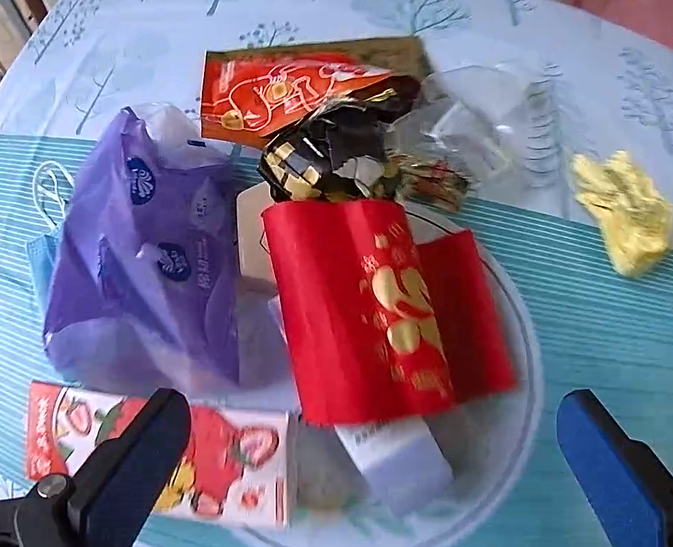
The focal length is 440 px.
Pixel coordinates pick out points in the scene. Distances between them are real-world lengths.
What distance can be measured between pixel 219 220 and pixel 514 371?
180 millimetres

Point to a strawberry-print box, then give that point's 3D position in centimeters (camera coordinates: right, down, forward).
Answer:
[228, 457], at (-4.5, 7.5, 16.5)

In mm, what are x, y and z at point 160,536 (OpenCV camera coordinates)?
(-95, 138, 187)

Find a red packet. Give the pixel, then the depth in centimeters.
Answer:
[384,315], 16.9 centimeters

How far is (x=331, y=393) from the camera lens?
16.3 centimetres

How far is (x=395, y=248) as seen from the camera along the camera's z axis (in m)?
0.18

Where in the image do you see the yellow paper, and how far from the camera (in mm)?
(626, 209), 207 mm

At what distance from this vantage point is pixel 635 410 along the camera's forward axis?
8.20 inches

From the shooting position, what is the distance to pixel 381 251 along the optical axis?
174 millimetres

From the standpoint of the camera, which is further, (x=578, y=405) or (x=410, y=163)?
(x=410, y=163)

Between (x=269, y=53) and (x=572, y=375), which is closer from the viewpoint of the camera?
(x=572, y=375)

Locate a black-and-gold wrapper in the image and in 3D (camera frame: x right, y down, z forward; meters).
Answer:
(335, 152), at (-0.001, -0.049, 0.172)

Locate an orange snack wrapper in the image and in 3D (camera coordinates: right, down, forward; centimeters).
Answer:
[285, 88], at (-3.0, -10.5, 23.3)

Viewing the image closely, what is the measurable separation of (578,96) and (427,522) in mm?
311

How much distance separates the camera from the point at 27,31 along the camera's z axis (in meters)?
0.52

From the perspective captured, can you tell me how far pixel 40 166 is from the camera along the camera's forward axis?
238mm

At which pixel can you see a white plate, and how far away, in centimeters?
(519, 358), 21.9 centimeters

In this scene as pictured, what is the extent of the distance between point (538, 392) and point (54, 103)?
389 millimetres

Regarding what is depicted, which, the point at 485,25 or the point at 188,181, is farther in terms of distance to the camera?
the point at 485,25

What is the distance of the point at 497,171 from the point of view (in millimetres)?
239

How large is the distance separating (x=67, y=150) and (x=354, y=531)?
0.30 m

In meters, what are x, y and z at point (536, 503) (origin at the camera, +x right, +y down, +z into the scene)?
(0.105, 0.125, 0.194)

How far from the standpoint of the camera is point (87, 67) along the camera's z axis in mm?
281
